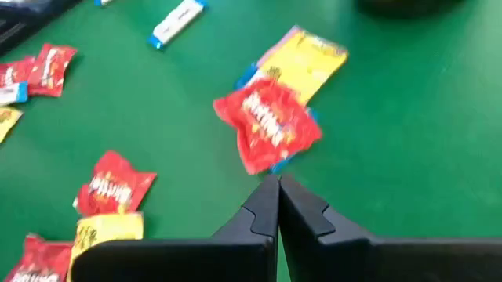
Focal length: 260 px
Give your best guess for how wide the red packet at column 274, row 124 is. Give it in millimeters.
approx. 64 mm
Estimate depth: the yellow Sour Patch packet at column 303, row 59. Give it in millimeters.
approx. 263 mm
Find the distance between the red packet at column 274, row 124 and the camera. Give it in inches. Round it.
approx. 9 in
